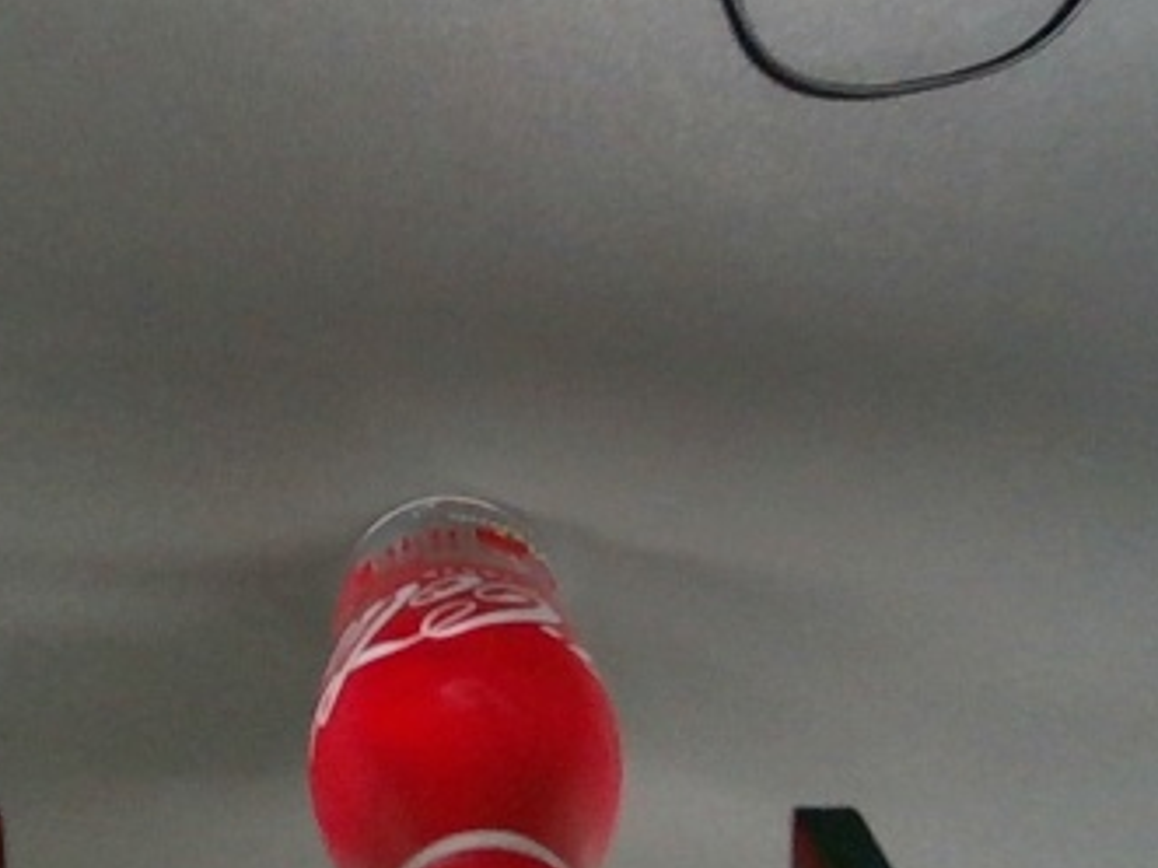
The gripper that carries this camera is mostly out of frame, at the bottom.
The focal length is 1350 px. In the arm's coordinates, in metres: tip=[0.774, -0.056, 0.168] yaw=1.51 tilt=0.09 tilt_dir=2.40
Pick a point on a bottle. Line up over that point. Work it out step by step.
Bottle: pixel (463, 729)
Where the gripper would land: (386, 728)
Error right in the image ~ 0.011 m
Error up in the image ~ 0.000 m
Image right, in the arm's axes = (cos(yaw), sin(yaw)) = (cos(1.51), sin(1.51)) = (0.061, 0.998)
Image up, in the arm's axes = (-sin(yaw), cos(yaw)) = (-0.998, 0.061)
Move = error right * image right + error up * image up = 0.011 * (0.061, 0.998) + 0.000 * (-0.998, 0.061) = (0.001, 0.011) m
Target = tip + move = (0.774, -0.056) + (0.001, 0.011) = (0.775, -0.045) m
Distance to move = sqrt(0.001**2 + 0.011**2) = 0.011 m
Lined up to begin with (within 0.02 m)? 0.011 < 0.02, so yes
